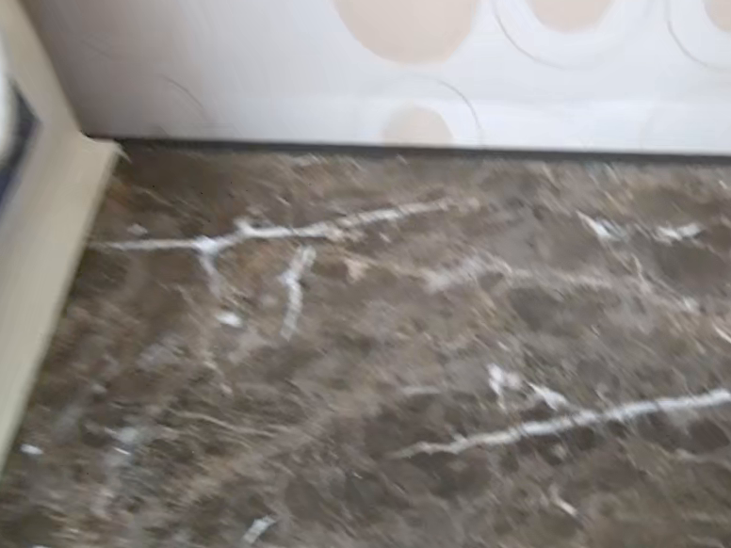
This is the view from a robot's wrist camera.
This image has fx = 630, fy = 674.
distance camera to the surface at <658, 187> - 400 millimeters.
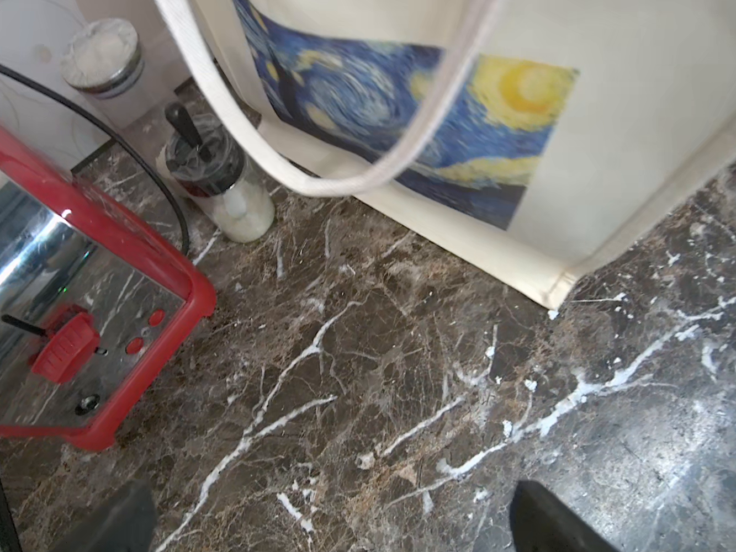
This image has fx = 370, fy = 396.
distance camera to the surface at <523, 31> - 177 millimeters.
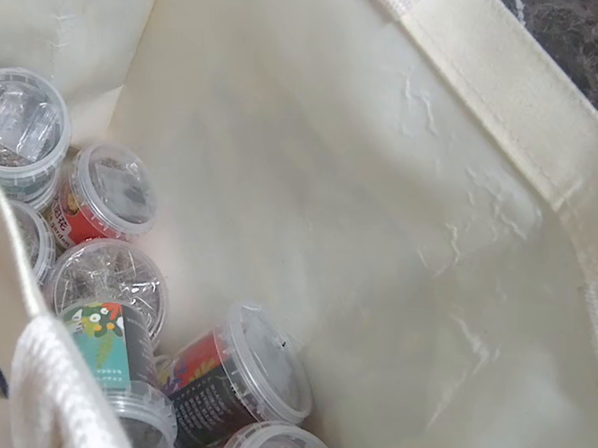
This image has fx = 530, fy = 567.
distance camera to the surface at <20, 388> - 83 millimeters.
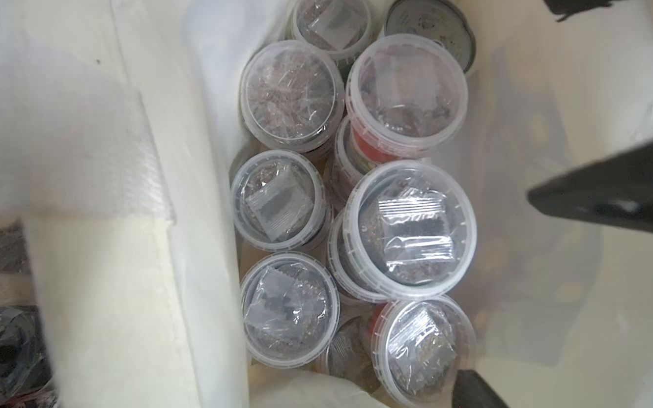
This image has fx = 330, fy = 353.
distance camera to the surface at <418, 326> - 213 millimeters.
